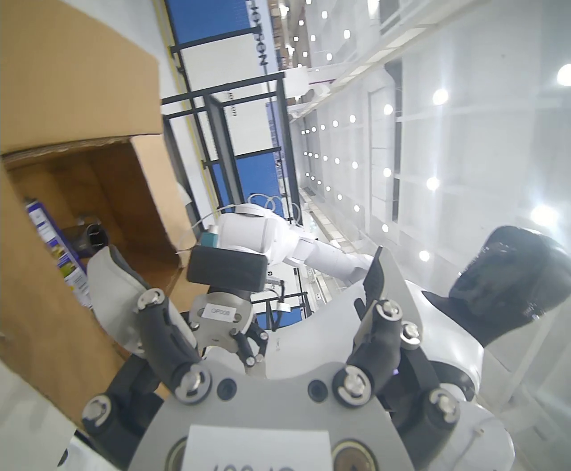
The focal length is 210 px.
> i need the depth for point (x=390, y=26)
(A) 12.6 ft (B) 4.3 ft (C) 7.4 ft
(A)
> i need the depth for point (x=170, y=81)
(A) 7.7 ft (B) 15.9 ft
(A)
> i need the depth for point (x=246, y=264)
(A) 3.6 ft (B) 1.1 ft (C) 2.0 ft (D) 0.6 ft
(D)
> i need the depth for point (x=426, y=138)
(A) 6.3 ft (B) 13.7 ft
(B)
> i need the depth for point (x=365, y=81)
(A) 16.6 ft (B) 27.6 ft
(A)
> i need the depth for point (x=92, y=338)
(A) 0.1 ft (B) 0.2 ft (C) 0.6 ft (D) 0.3 ft
(C)
